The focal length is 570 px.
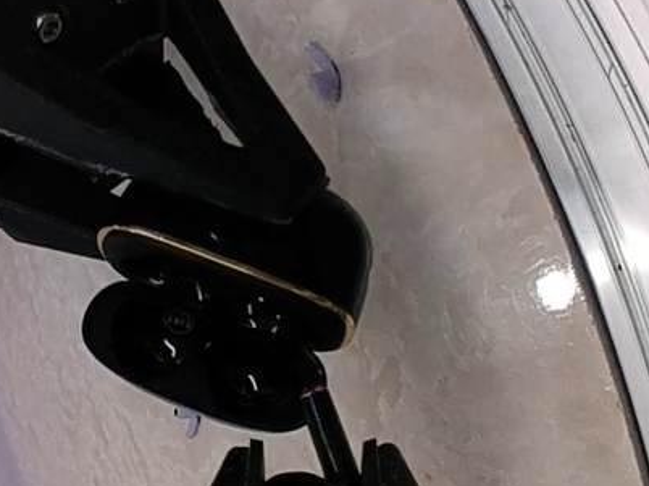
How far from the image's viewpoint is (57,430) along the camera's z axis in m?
0.535

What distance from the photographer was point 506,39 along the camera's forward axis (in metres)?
0.228

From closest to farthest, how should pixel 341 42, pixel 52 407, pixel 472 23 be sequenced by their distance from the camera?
pixel 472 23
pixel 341 42
pixel 52 407

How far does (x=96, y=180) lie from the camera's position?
0.128 metres

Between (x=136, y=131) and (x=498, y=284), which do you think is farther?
(x=498, y=284)

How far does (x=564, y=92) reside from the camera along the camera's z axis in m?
0.217

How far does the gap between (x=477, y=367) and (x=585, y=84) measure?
0.135m

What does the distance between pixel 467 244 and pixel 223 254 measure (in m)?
0.170

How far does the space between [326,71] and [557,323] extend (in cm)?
16.3

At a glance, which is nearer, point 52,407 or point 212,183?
point 212,183

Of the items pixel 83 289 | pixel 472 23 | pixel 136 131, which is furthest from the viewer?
pixel 83 289

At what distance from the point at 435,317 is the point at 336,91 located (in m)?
0.121

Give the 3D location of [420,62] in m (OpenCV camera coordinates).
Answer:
(0.045, -0.083, 0.253)

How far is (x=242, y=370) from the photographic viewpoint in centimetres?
11.5

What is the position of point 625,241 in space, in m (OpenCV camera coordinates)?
(0.123, 0.002, 0.211)

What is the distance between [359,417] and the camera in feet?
0.990

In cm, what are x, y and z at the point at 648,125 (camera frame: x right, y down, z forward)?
(12.9, -4.4, 19.8)

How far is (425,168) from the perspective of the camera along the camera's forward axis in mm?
260

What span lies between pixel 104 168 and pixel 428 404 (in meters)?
0.219

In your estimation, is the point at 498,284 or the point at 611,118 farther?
the point at 498,284

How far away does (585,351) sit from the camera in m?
0.227

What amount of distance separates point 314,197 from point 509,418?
7.41 inches

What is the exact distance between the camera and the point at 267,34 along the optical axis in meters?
0.303
